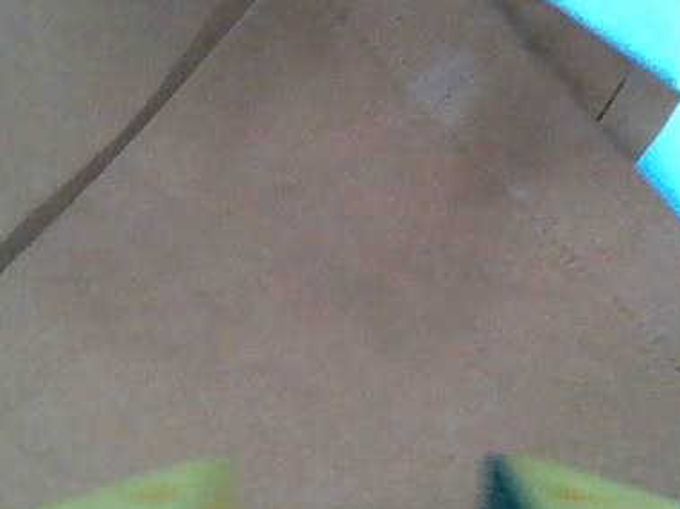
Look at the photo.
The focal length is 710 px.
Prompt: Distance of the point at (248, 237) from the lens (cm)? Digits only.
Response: 14.8

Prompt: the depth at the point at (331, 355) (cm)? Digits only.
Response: 15.3

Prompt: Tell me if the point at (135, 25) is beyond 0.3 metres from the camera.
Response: No.

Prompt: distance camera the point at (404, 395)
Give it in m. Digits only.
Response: 0.153

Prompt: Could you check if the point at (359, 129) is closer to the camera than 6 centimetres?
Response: No.

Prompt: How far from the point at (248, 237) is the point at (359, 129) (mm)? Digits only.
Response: 33

